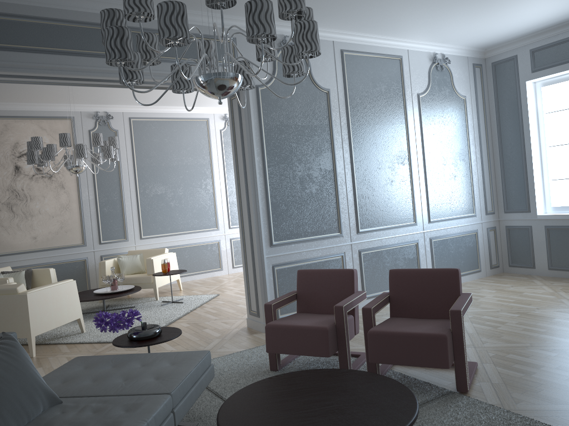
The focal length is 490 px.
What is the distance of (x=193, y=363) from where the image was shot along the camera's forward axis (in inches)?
98.3

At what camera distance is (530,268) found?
5795 mm

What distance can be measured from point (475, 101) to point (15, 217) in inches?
239

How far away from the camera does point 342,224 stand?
15.7 feet

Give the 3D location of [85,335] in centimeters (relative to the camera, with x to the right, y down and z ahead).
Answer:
(-192, 127, 475)

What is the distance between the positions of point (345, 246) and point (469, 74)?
2782 mm

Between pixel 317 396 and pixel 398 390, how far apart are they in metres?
0.37

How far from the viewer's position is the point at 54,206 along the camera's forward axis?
679cm

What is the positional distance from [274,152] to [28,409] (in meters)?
2.96

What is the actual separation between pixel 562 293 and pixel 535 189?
4.52 feet

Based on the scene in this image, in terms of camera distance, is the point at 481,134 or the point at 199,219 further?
the point at 199,219

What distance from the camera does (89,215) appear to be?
702cm

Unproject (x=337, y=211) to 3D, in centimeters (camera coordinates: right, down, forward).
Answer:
(51, 6, 478)

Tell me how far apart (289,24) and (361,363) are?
118 inches

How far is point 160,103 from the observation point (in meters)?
7.35

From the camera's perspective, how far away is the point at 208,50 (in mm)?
2680

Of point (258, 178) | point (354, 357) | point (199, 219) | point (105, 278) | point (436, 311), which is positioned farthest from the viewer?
point (199, 219)

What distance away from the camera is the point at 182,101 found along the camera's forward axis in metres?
7.34

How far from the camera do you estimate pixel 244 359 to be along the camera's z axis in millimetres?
3609

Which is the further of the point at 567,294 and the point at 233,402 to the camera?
the point at 567,294

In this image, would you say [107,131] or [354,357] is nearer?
[354,357]

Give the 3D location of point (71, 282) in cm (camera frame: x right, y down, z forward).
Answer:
(-208, 77, 481)

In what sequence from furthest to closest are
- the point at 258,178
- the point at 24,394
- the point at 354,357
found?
the point at 258,178
the point at 354,357
the point at 24,394
